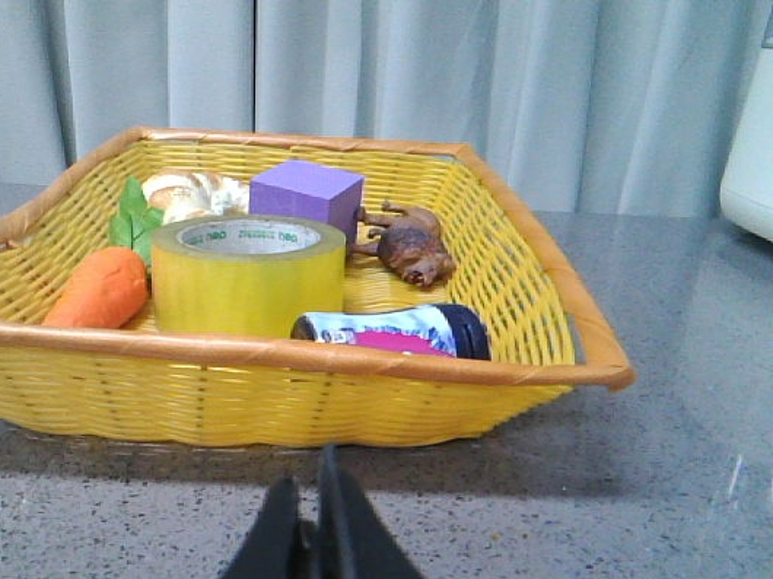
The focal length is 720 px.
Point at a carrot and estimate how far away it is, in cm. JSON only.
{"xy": [99, 289], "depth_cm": 37.6}
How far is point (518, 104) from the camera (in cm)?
70.4
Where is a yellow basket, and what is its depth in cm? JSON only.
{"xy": [235, 395], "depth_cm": 26.5}
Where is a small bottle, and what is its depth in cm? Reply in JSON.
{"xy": [394, 331], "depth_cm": 29.8}
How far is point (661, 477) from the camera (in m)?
0.30
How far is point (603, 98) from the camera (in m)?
0.71
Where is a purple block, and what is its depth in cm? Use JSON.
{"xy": [305, 196], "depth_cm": 46.4}
